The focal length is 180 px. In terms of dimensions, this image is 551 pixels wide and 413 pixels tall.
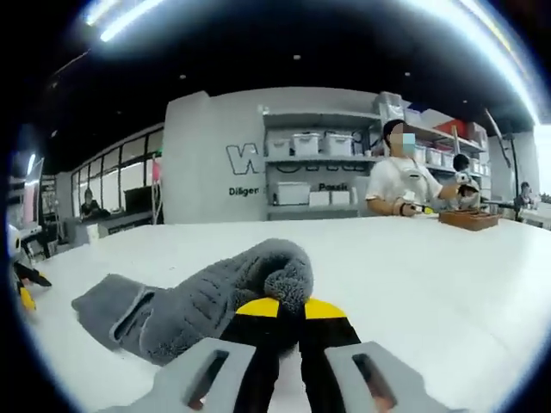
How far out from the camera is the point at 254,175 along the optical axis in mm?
2134

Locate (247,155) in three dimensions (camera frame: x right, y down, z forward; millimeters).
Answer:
(-455, -726, 2123)

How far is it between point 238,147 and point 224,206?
30.11 inches

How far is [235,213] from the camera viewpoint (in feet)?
7.13

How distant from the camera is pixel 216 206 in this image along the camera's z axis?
219.2 centimetres

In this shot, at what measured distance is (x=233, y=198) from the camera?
2170 mm

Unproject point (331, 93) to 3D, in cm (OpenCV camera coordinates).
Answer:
(61.1, -160.0, 196.4)

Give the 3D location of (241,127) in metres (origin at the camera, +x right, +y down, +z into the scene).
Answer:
(-0.552, -1.110, 2.099)

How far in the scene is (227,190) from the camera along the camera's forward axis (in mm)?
2173

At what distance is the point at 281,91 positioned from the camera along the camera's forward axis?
201.5cm

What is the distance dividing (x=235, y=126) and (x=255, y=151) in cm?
46.2

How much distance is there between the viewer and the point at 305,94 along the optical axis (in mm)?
1992

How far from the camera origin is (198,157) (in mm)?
2181

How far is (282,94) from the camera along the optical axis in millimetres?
2016
